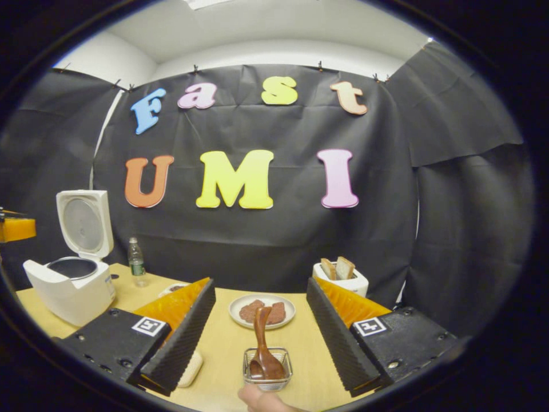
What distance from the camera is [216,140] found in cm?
82.8

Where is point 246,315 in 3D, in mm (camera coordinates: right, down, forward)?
(-74, 366, 449)

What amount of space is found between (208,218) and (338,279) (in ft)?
1.973

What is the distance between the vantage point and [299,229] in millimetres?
770

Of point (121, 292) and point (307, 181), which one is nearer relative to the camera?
point (121, 292)

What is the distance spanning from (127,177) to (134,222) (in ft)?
0.964

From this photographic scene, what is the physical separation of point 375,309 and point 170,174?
94.1 centimetres

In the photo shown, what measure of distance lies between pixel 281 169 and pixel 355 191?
0.359 metres

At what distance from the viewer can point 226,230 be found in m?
0.779

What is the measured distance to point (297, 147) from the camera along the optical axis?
2.668 feet

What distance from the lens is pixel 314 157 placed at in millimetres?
804

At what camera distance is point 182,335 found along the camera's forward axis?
0.063 m

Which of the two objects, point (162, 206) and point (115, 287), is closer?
point (115, 287)

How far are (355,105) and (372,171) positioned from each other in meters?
0.467

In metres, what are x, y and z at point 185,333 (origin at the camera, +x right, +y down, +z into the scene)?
(-0.046, 0.079, 0.067)

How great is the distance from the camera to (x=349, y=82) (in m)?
0.860

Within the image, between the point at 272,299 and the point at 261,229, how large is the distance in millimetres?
338

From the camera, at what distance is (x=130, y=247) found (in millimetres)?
515

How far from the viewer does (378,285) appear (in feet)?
2.469

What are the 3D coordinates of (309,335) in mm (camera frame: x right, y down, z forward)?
(101, 376, 356)
